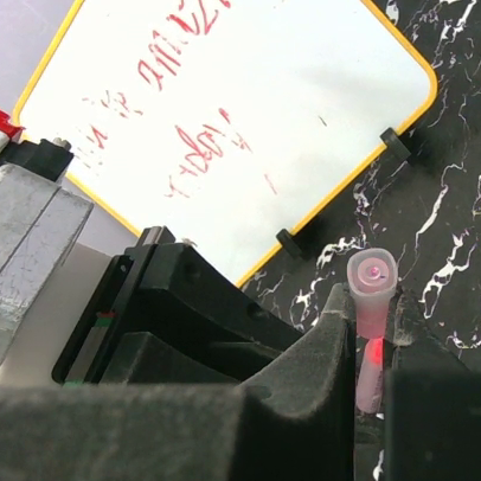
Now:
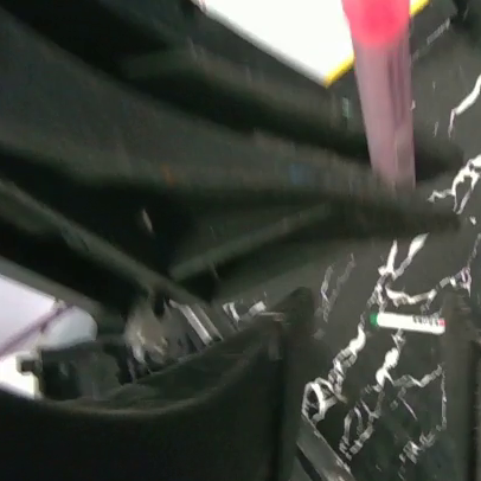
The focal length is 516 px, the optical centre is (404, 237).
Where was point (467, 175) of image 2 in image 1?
[433, 285]
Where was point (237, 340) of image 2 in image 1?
on the gripper
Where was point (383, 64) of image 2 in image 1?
moved
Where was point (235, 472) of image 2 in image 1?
on the gripper
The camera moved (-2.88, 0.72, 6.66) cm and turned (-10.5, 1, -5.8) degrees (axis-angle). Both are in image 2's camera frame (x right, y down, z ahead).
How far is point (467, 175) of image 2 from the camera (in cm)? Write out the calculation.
Same point in image 1: (433, 285)
Lens distortion: small
With the camera's turn undone = (433, 285) rotated by (10.5, -1, 5.8) degrees = (424, 193)
Shift in x = 424 - 467 = -43 px
Pixels from centre = 424 - 404 = 20 px
Depth = (focal length × move right - pixels from centre × move ahead) / shift = (516 × (-2.88) - 20 × 6.66) / (-43) = (-1486.08 - 133.2) / (-43) = -1619.28 / (-43) = 37.7 cm
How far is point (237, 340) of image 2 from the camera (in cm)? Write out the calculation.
Same point in image 1: it moves with the camera, so can't triangulate
Estimated depth ≈ 10.2 cm
